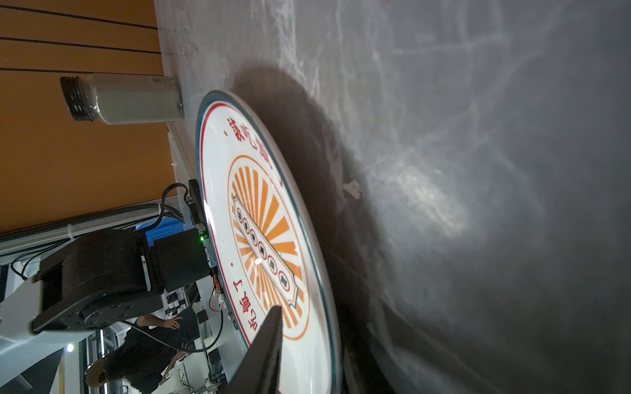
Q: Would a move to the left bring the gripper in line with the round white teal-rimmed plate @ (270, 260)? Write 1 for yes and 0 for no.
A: 1
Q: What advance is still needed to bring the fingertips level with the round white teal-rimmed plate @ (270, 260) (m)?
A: That'd be 0.041 m.
